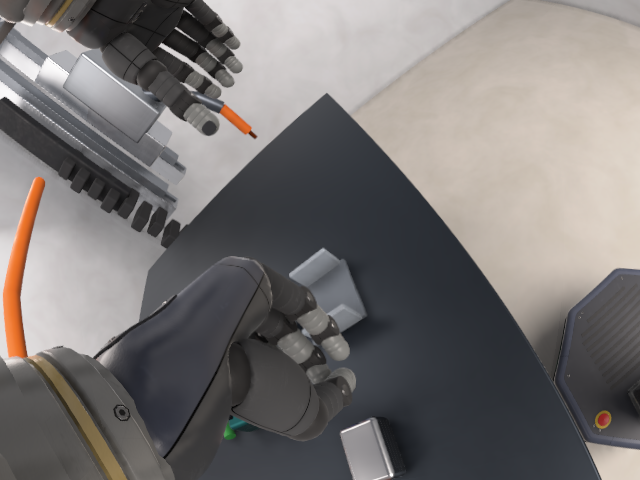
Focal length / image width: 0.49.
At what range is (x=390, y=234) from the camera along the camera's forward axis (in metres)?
0.539

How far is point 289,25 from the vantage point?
6.102ft

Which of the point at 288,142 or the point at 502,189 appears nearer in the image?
the point at 288,142

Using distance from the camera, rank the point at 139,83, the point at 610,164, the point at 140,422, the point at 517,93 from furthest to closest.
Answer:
1. the point at 517,93
2. the point at 610,164
3. the point at 139,83
4. the point at 140,422

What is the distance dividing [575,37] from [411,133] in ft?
4.723

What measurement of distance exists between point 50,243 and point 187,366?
8.420 feet

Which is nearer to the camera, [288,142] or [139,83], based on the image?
[139,83]

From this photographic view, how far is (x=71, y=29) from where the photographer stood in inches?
4.50

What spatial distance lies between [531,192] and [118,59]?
145.9 cm

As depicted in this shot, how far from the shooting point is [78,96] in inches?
42.78

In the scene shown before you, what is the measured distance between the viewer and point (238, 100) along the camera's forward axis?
215.9cm

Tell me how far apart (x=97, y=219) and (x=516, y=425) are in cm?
298.4

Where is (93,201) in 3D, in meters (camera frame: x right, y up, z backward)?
(-2.073, 0.352, -2.311)

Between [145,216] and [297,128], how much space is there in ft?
2.754

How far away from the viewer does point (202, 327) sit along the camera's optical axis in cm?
8.6

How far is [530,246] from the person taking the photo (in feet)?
3.446

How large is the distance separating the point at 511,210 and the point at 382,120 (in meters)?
1.263

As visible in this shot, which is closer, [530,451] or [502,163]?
[530,451]

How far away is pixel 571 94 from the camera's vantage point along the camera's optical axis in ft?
3.820

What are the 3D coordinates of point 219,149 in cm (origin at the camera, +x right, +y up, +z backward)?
(-82.3, 74.1, -238.6)

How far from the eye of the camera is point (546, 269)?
96.5 cm

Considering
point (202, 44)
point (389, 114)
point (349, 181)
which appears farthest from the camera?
point (389, 114)

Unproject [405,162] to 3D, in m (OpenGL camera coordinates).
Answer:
(0.506, 0.459, -1.758)
